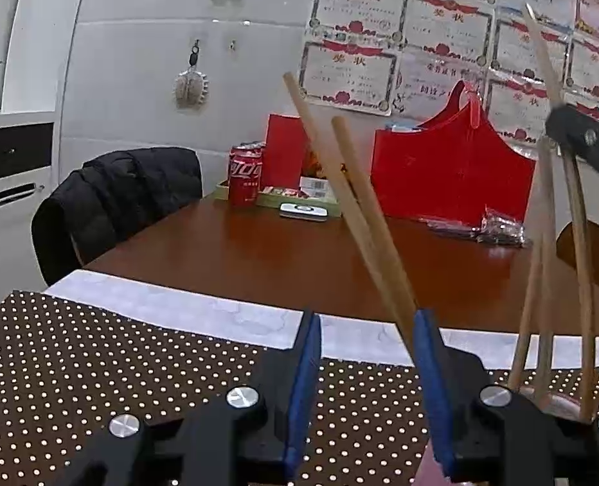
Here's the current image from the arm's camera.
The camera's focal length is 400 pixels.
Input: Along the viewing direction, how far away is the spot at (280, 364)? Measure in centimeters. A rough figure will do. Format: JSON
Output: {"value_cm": 10}
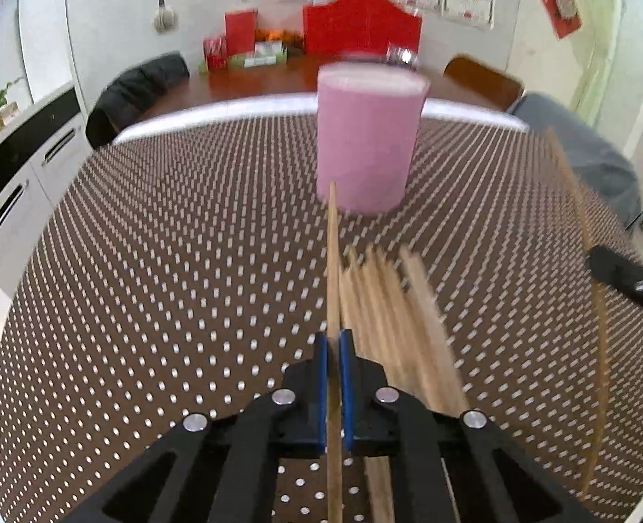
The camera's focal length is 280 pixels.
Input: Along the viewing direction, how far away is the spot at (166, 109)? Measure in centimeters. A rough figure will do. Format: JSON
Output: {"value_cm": 45}
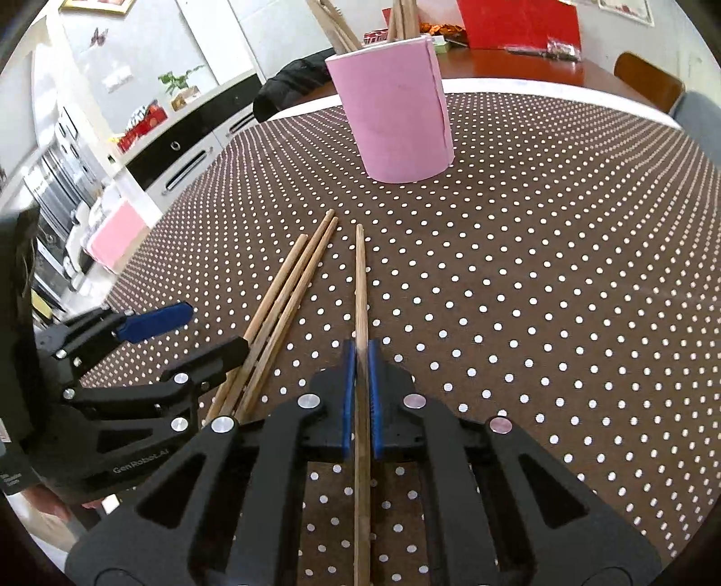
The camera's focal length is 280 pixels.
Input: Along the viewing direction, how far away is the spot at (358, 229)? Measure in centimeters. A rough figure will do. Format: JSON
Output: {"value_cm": 19}
